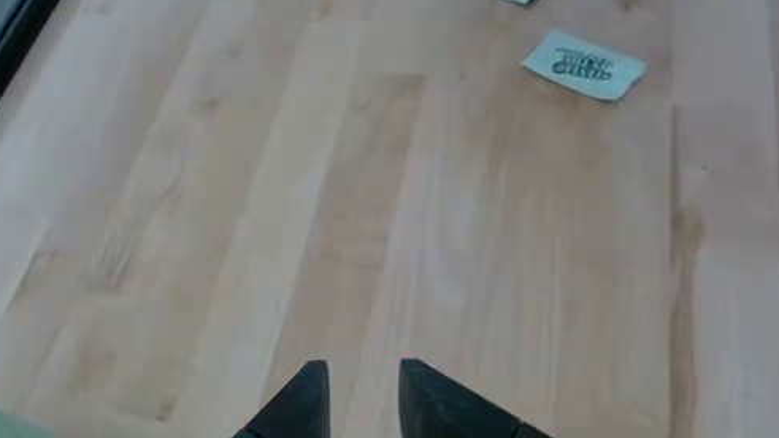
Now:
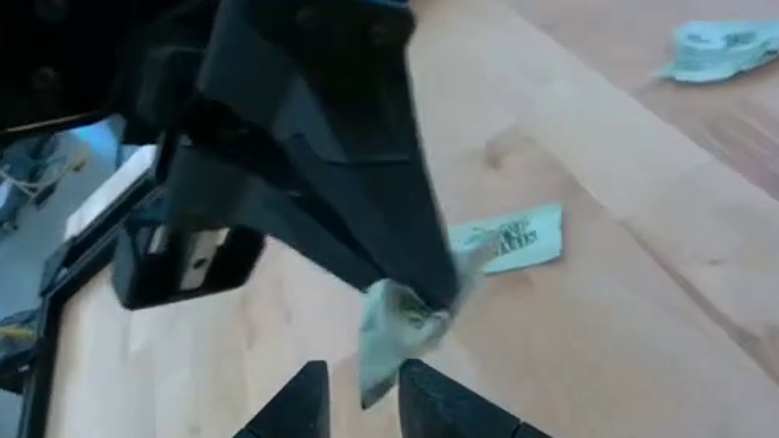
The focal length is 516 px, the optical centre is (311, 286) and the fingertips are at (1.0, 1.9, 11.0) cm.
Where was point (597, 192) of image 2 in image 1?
[678, 75]
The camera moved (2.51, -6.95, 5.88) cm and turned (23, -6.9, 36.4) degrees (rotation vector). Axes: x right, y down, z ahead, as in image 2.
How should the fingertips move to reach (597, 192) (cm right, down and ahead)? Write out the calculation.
In image 1: (678, 75)
Lens distortion: small
Corrected for the turn = (678, 75) rotated by (-23, 6.9, -36.4) degrees = (583, 98)
Parallax in y = 98 - 192 = -94 px
Pixels from centre = 98 - 286 = -188 px
Depth = (focal length × move down - pixels from centre × move ahead) / parallax = (516 × (-6.95) - (-188) × 5.88) / (-94) = (-3586.2 - (-1105.44)) / (-94) = -2480.76 / (-94) = 26.4 cm
Right of the camera ≈ 14.8 cm
Down from the camera ≈ -4.8 cm
Offset = (right, down, depth) - fingertips = (14.8, -4.8, 26.4) - (1.0, 1.9, 11.0) = (13.8, -6.7, 15.4) cm
Between the fingers? no
